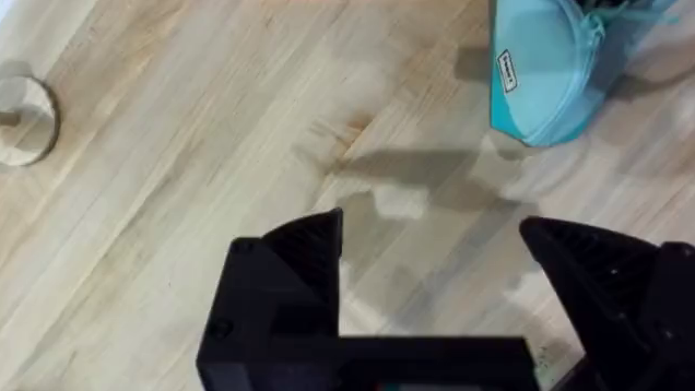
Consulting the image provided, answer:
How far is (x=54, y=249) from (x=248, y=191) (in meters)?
0.246

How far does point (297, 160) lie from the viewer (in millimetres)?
403

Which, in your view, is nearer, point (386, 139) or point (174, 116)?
point (386, 139)

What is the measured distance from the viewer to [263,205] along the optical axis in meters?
0.409

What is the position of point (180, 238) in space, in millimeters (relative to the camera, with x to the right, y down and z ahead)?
(-179, 46, 424)

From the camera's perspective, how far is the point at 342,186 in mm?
396

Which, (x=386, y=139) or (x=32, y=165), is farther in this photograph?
(x=32, y=165)

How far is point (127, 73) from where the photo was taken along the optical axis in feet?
1.427

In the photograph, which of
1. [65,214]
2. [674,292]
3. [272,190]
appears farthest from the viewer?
[65,214]

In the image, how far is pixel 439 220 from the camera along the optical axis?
38.1 cm

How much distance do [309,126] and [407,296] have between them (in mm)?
194

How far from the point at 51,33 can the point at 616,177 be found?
1.993 ft

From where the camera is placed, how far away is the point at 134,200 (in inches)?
17.07

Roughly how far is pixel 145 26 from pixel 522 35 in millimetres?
379

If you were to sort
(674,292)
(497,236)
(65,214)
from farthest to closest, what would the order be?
(65,214) → (497,236) → (674,292)

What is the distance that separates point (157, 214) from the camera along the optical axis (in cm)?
42.9

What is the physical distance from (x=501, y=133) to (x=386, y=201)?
12.3 cm

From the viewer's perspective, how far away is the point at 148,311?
0.431 metres

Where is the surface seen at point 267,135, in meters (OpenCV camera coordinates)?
(-0.082, -0.061, 0.409)

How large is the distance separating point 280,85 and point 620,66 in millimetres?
301

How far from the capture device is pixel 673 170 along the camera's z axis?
34.9 centimetres

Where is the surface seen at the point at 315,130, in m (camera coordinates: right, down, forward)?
(-0.032, -0.065, 0.400)

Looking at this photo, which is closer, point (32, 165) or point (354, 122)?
point (354, 122)
